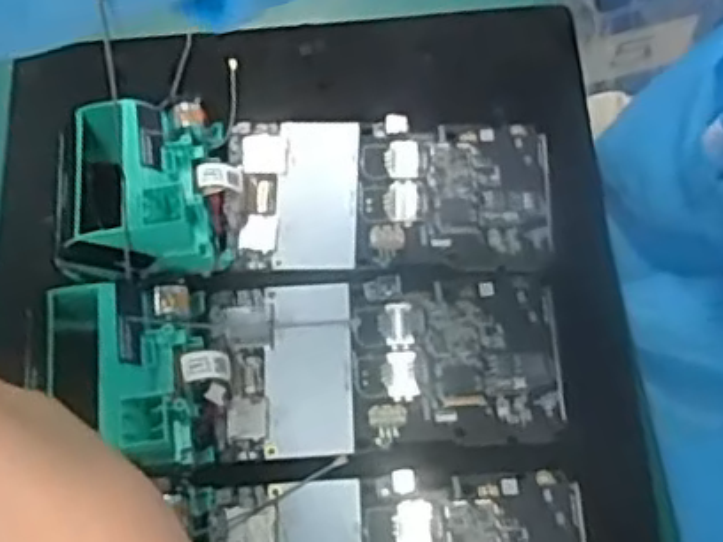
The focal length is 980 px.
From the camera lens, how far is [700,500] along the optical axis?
0.417 meters

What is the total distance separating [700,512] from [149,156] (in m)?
0.272

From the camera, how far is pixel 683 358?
1.369 ft

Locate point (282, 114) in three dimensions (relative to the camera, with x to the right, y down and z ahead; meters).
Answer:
(-0.033, -0.066, 0.415)

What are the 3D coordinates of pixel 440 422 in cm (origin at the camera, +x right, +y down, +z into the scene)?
(2.9, 5.6, 36.1)

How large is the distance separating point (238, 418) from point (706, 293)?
211mm

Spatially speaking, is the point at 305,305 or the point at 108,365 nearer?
the point at 108,365

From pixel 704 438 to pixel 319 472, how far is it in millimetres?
175

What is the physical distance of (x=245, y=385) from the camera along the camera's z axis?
371 mm

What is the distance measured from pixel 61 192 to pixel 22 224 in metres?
0.040

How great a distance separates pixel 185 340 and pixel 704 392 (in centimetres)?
21.8

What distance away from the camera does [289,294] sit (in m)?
0.385

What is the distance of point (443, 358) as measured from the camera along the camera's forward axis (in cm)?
37.1

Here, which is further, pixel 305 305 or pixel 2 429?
pixel 305 305

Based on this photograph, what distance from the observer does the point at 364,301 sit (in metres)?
0.382

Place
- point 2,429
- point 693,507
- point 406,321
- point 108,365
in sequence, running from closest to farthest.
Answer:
point 2,429 → point 108,365 → point 406,321 → point 693,507

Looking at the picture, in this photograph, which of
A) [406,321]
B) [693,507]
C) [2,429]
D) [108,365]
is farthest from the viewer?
[693,507]

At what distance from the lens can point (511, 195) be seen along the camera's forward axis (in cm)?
39.6

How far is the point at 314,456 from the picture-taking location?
359 millimetres

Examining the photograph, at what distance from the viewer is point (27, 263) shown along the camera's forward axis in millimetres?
407

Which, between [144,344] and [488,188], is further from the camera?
[488,188]

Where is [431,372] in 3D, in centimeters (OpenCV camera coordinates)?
(2.6, 3.8, 36.8)

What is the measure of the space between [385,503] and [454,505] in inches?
0.97
